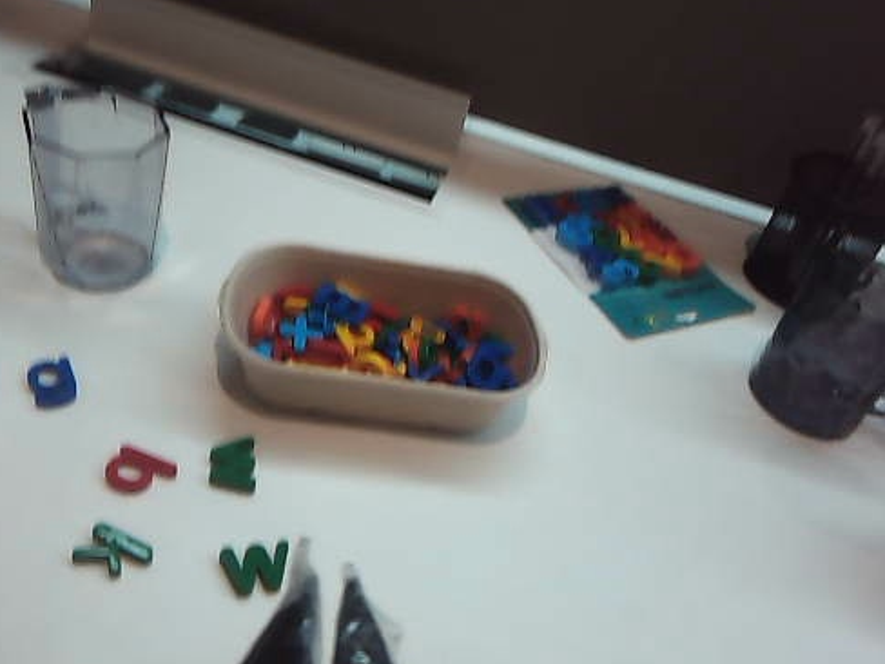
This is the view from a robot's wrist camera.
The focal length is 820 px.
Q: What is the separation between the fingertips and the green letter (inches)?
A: That's about 12.4 inches.
